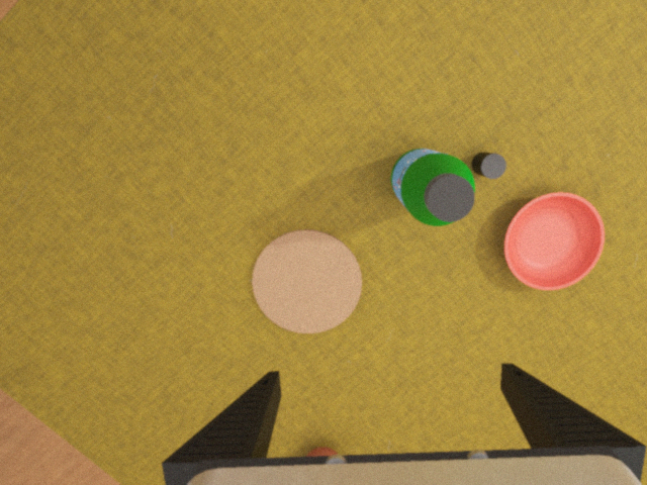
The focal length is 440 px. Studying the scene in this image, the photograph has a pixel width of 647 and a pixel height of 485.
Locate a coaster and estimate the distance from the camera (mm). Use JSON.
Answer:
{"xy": [306, 281], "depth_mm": 415}

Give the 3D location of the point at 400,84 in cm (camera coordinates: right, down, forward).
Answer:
(6.7, -13.5, 37.1)

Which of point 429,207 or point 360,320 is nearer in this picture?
point 429,207

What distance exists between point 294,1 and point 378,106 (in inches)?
4.21

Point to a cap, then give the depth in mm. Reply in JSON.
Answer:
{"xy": [488, 165], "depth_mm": 355}

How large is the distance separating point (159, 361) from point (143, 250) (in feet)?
0.37

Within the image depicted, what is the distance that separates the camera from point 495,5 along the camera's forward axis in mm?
351

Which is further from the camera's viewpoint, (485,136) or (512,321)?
(512,321)

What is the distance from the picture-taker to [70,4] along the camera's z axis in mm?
370

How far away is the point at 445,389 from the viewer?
0.44 m

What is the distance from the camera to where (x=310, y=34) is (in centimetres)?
36.5

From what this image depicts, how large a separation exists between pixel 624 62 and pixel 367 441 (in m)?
0.43

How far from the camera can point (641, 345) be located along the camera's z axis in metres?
0.42

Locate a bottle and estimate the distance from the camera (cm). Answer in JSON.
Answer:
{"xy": [434, 186], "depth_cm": 27.0}

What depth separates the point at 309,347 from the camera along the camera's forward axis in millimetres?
437

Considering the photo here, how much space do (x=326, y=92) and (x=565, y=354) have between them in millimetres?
347

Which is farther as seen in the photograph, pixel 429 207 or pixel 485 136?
pixel 485 136

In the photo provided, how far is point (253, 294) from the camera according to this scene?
0.43 meters

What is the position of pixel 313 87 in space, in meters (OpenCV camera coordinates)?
(-0.007, -0.132, 0.375)

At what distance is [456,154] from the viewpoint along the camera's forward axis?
1.256ft

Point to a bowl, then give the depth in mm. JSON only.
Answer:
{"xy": [554, 240], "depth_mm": 394}
